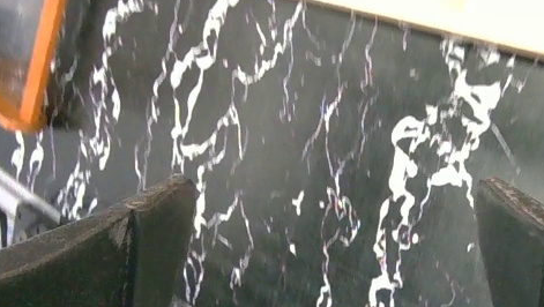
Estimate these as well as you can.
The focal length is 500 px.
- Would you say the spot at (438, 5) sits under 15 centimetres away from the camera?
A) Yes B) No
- B
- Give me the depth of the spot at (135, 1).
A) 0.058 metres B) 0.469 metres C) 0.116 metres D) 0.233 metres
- B
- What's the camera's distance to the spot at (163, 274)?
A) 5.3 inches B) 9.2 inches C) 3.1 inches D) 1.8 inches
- A
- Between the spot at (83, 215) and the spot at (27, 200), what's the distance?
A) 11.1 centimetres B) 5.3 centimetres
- A
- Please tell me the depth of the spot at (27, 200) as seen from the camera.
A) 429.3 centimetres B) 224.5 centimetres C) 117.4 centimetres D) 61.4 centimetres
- D
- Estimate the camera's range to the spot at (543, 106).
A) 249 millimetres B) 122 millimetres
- A
